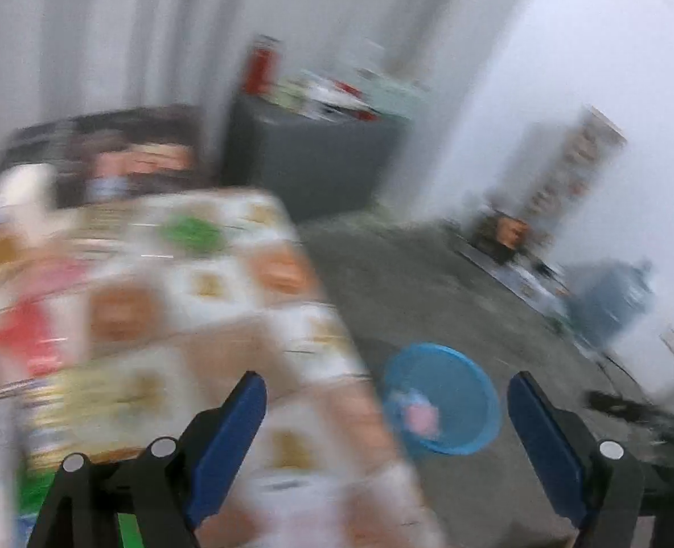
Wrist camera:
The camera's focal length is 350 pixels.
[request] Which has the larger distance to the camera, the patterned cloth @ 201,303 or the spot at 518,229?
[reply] The spot at 518,229.
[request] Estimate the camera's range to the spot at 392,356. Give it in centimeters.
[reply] 94.0 cm.
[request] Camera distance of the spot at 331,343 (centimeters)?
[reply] 37.3 cm.
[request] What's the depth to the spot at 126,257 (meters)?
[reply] 0.370 m.
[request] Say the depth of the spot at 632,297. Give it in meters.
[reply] 1.016 m.
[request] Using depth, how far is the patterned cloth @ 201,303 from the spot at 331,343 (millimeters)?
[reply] 150 mm.
